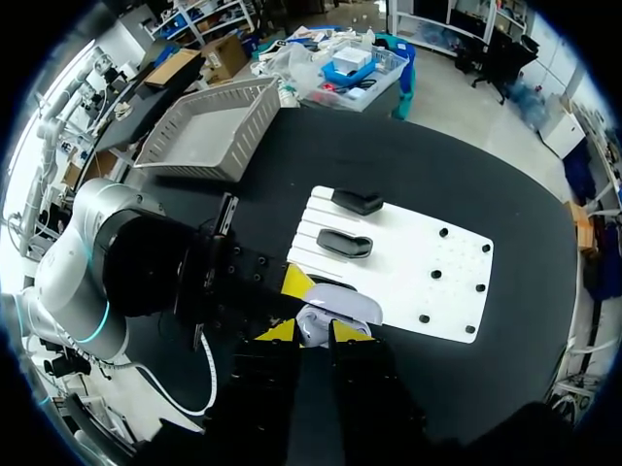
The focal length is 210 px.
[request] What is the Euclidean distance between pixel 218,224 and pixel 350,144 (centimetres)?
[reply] About 27.3cm apart.
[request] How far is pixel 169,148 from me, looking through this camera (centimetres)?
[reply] Its depth is about 42.2cm.
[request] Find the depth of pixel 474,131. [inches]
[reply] That's 43.4in.
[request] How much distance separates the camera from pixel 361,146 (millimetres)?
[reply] It's about 317mm away.
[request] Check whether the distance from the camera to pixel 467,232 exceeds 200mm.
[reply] Yes
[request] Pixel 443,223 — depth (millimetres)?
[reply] 253mm or so.
